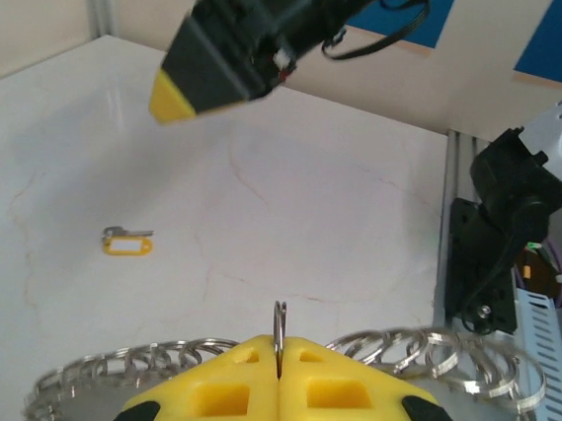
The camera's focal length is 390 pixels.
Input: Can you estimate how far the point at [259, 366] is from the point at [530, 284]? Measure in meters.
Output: About 0.48 m, straight-line.
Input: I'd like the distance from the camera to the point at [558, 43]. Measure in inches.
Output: Depth: 23 in.
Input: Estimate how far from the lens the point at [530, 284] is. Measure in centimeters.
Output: Roughly 45 cm.
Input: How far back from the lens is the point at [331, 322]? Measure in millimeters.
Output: Depth: 374 mm.
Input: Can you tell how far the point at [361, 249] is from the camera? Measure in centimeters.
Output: It's about 45 cm away.
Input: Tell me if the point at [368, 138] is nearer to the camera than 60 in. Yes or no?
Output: yes
